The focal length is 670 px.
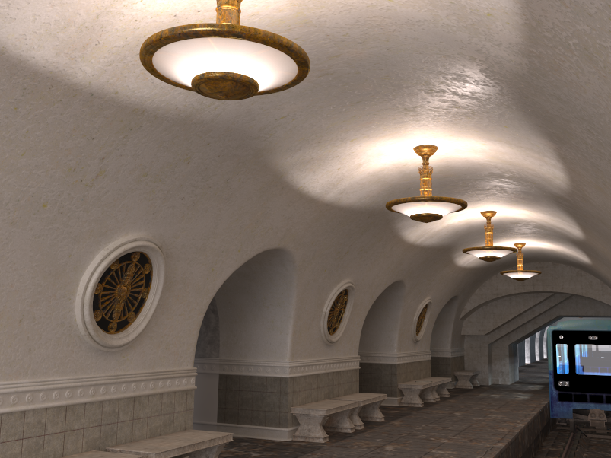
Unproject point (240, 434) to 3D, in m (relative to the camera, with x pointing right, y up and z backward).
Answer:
(-1.06, -3.33, -10.99)

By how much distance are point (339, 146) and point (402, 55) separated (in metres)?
2.49

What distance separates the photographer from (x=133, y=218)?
6701 mm

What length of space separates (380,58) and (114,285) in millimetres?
3845

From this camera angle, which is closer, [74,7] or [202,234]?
[74,7]

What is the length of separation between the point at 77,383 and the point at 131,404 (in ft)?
2.91

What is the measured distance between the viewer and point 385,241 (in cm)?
1247

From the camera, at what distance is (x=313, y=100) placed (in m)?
6.65

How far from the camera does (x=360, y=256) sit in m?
12.1

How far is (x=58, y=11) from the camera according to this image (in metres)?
4.40

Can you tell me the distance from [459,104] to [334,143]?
1737 mm

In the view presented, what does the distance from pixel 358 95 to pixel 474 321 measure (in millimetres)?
17623

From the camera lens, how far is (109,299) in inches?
270

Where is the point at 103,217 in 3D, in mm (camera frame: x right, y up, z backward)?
(-1897, 104, -6351)

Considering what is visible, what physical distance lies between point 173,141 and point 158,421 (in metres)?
3.31

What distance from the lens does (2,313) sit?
5.72 meters

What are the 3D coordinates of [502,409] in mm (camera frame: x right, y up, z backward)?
(4553, -4171, -15604)

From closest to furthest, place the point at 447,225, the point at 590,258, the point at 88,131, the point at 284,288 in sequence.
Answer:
the point at 88,131 → the point at 284,288 → the point at 447,225 → the point at 590,258

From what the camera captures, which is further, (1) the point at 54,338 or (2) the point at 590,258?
(2) the point at 590,258

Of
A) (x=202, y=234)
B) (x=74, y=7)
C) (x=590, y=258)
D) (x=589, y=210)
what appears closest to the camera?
(x=74, y=7)

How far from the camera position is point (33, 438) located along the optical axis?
6.04 meters

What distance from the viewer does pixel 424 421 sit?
525 inches

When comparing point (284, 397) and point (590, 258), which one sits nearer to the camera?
point (284, 397)
